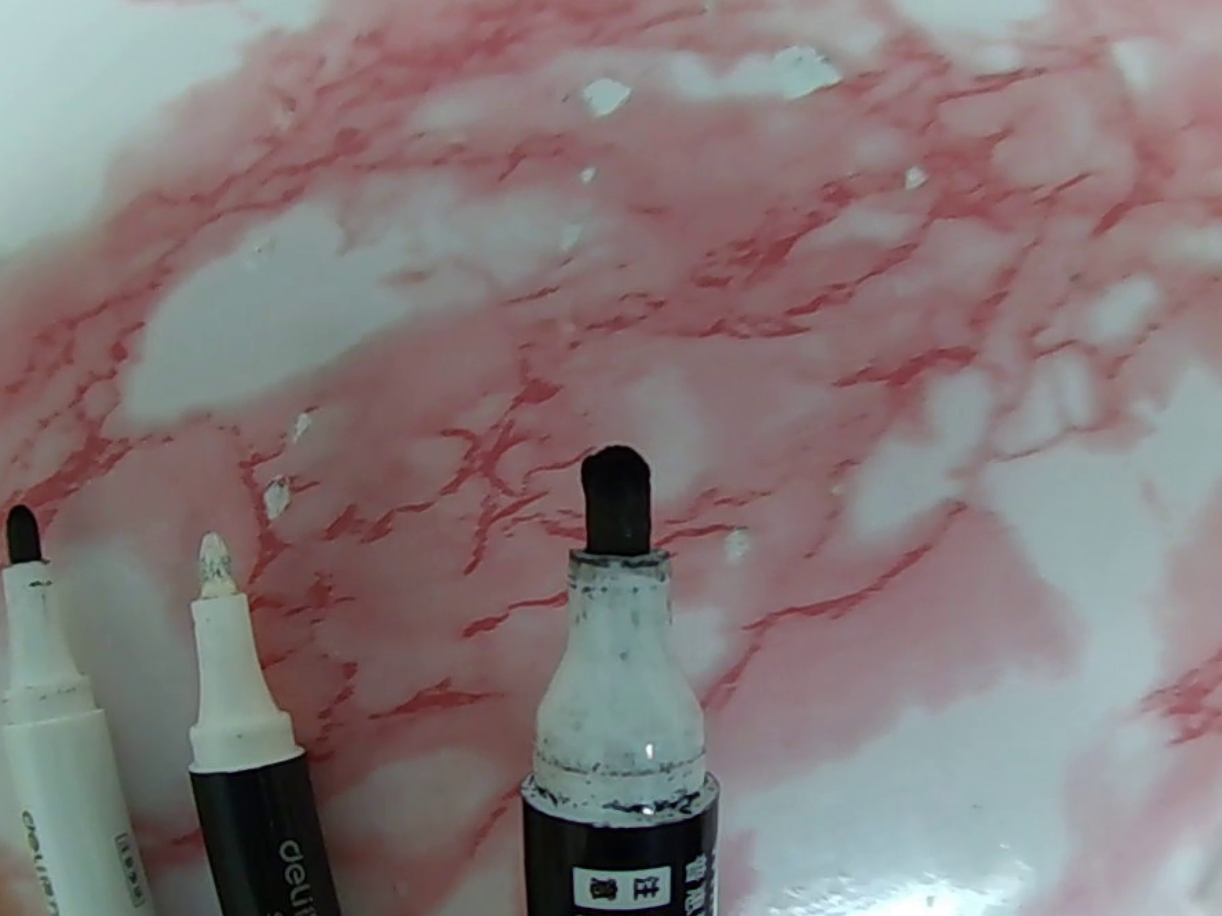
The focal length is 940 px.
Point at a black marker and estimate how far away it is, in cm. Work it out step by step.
Location: (617, 843)
Edge pixels: (522, 839), (715, 839)
Apparent size = 715 − 522 = 193 px
Actual size ≈ 1.4 cm
Depth = focal length × actual size ÷ apparent size = 940 × 1.4 ÷ 193 = 6.8 cm
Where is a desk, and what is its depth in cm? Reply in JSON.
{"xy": [648, 167], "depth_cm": 11.9}
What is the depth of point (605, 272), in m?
0.12
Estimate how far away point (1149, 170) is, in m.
0.13
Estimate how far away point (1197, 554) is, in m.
0.13
